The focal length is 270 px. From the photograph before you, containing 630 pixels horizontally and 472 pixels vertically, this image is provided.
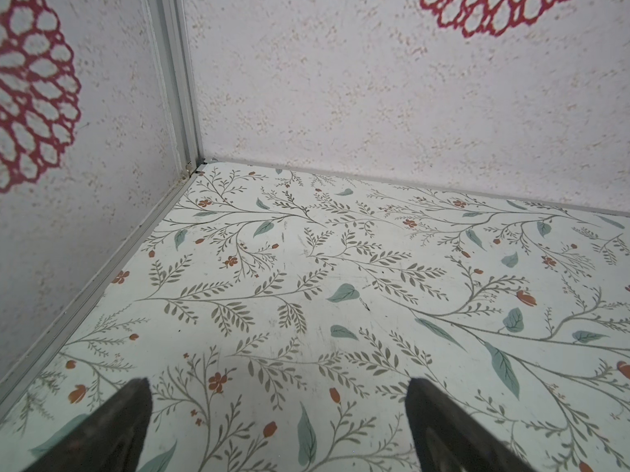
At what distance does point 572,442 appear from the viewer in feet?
0.67

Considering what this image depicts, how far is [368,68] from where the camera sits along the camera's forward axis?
383 mm

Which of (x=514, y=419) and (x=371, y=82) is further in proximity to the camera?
(x=371, y=82)

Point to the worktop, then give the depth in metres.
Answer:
(333, 266), 0.292 metres

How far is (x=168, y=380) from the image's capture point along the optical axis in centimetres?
18.8

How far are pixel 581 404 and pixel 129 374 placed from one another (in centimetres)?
32.7

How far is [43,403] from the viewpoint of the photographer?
6.46 inches

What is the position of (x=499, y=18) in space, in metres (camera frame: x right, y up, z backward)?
(0.209, 0.234, -0.349)

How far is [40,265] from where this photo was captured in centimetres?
22.8

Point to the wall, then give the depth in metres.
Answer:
[376, 87], 0.396 metres

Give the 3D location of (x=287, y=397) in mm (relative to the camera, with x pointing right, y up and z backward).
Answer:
(-21, -108, -194)

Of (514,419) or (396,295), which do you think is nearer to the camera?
(514,419)

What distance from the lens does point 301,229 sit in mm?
328

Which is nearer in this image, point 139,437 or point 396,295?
point 139,437

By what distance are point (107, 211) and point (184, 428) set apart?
0.840ft

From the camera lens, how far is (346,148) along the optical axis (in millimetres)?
450

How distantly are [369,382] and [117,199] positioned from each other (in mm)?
338

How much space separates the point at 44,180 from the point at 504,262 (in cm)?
46.9

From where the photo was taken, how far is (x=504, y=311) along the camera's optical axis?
0.28m
